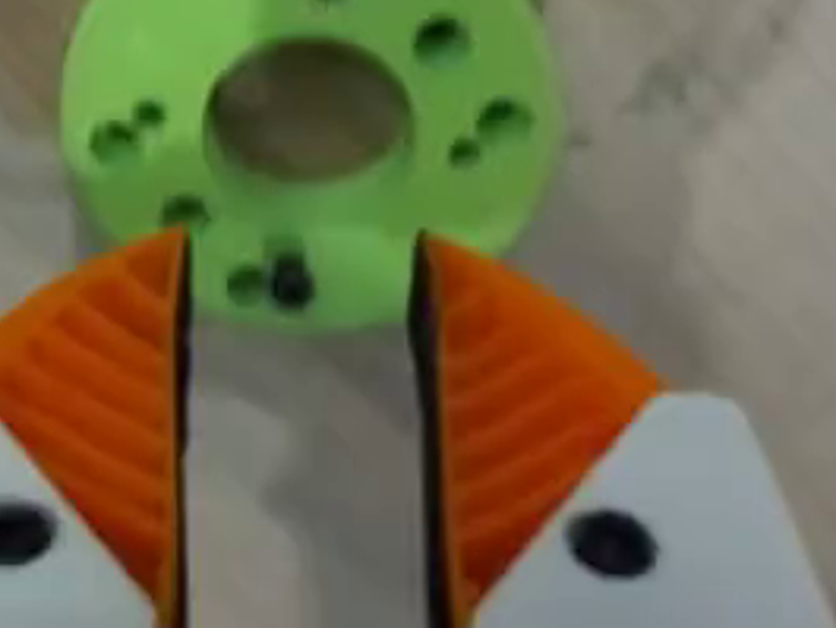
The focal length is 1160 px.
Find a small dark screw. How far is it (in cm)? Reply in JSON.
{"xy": [285, 282], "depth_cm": 22.1}
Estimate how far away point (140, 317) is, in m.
0.162
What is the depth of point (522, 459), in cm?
13.6
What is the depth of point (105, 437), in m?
0.139
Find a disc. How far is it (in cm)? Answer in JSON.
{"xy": [187, 42], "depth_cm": 20.0}
